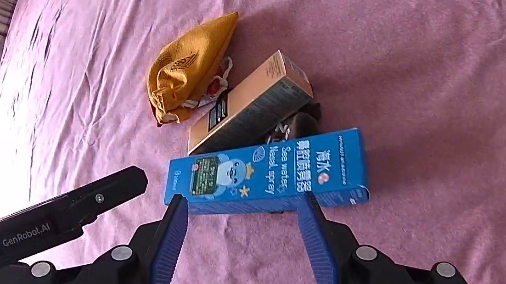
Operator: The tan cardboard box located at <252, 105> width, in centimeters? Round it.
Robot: 5
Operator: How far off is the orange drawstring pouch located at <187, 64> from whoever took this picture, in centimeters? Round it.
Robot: 28
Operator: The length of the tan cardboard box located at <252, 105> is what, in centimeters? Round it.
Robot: 12
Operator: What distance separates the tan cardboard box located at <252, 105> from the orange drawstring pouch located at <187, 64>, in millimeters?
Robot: 101
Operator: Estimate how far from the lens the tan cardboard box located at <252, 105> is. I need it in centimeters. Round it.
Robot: 22
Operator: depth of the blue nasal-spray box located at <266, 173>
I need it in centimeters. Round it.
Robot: 21
